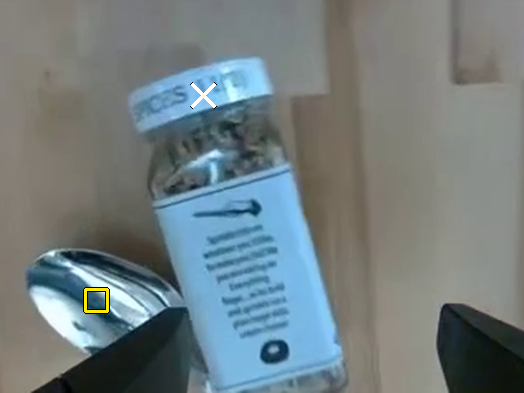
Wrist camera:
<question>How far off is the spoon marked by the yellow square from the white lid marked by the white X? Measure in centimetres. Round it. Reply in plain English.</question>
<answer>approx 8 cm</answer>
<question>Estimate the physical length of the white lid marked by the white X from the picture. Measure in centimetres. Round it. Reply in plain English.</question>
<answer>4 cm.</answer>
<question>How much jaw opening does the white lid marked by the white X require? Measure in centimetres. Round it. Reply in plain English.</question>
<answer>1 cm wide.</answer>
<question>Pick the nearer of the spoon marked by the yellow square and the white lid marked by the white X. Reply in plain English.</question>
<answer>The white lid is closer.</answer>
